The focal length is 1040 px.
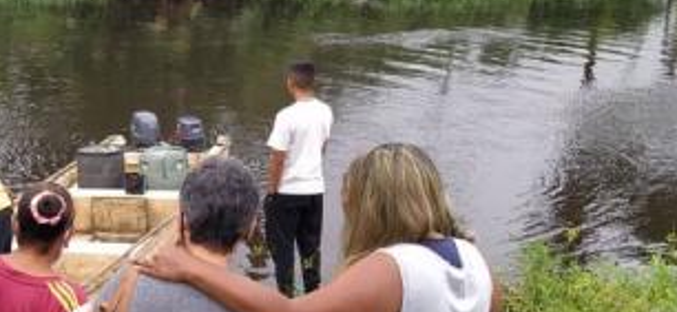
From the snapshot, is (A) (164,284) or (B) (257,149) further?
(B) (257,149)

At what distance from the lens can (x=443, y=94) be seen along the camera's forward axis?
1851cm

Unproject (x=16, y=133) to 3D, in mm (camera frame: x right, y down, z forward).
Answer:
(-4452, -313, 14050)

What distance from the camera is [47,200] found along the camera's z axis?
301 centimetres

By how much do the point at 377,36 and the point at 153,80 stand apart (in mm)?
8188

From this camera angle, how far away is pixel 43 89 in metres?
16.9

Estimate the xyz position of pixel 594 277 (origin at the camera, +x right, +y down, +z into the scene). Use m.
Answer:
(1.78, 0.86, 7.53)

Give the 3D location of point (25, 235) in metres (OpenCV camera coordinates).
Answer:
(-0.93, 0.24, 3.01)

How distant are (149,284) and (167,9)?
86.2 feet

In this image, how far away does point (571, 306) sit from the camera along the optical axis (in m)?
6.69

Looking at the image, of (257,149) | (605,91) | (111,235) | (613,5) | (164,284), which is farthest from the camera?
(613,5)

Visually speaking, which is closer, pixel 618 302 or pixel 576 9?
pixel 618 302

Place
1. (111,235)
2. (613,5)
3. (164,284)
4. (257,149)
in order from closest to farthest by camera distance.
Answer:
(164,284)
(111,235)
(257,149)
(613,5)

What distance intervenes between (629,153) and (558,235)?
415cm

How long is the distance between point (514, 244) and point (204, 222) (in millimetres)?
8370

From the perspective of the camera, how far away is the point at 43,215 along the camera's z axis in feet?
9.80

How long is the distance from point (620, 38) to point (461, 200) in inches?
615

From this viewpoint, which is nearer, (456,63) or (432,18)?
(456,63)

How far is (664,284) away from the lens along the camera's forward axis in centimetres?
680

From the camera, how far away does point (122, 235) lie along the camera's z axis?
897cm

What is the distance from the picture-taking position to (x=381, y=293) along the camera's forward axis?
2545mm

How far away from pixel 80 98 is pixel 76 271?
8.79 meters

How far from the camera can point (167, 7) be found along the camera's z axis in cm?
2860
